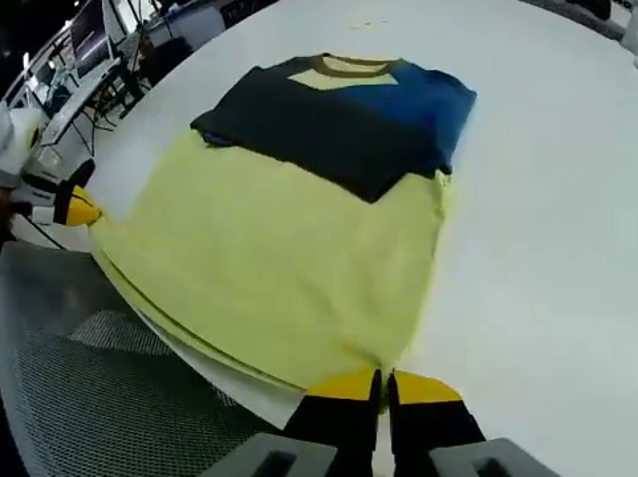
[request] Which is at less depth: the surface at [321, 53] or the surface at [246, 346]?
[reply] the surface at [246, 346]
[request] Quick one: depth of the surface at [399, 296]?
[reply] approx. 0.178 meters
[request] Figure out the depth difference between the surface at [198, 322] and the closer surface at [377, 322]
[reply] approx. 0.026 meters
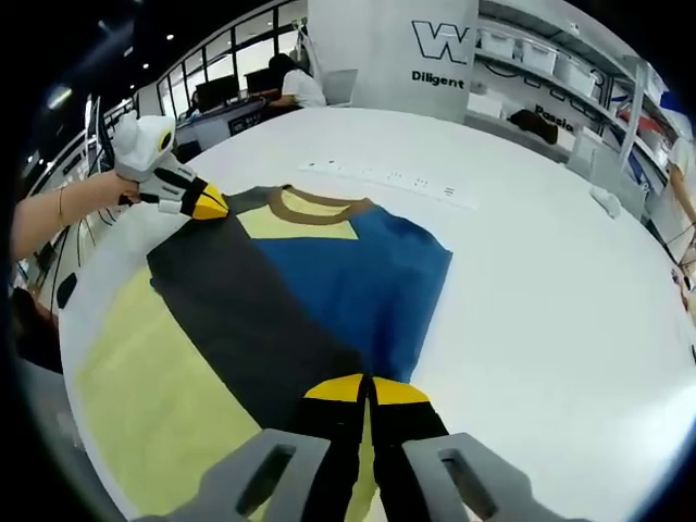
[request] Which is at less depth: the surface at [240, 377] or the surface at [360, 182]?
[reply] the surface at [240, 377]
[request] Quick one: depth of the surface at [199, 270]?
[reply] approx. 0.198 meters
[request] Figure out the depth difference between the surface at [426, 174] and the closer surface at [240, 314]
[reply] approx. 0.169 meters
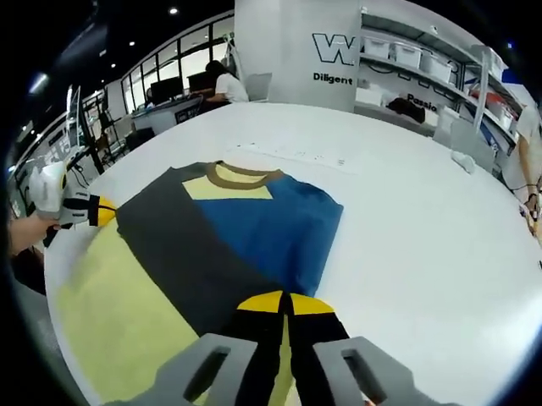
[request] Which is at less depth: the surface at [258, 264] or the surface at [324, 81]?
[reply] the surface at [258, 264]
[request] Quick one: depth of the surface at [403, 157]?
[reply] approx. 0.369 meters
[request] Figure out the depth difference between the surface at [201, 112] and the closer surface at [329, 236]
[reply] approx. 1.595 meters
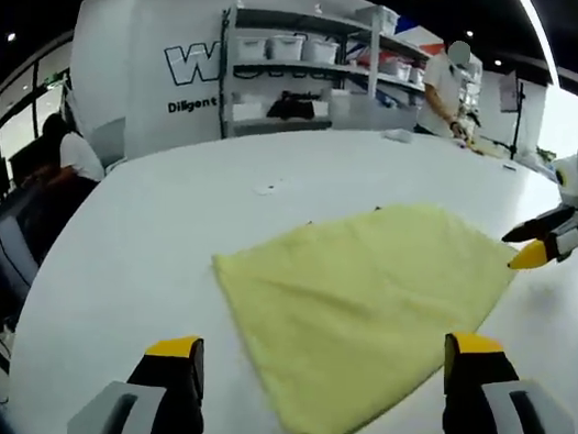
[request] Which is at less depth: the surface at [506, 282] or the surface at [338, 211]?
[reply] the surface at [506, 282]
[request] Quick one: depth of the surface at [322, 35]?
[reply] approx. 2.295 meters
